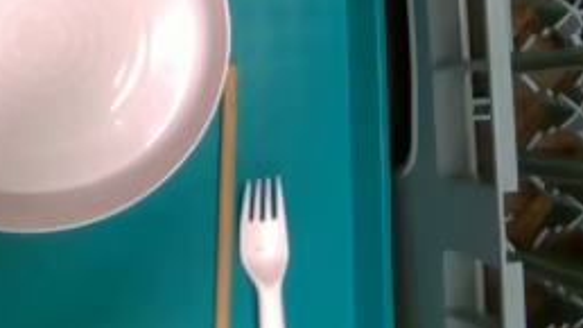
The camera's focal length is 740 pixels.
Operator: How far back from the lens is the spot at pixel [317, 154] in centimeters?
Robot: Roughly 39.1 cm.
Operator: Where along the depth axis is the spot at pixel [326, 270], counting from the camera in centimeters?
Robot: Roughly 39.7 cm.
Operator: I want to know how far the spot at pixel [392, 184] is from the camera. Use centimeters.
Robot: Roughly 39.3 cm.
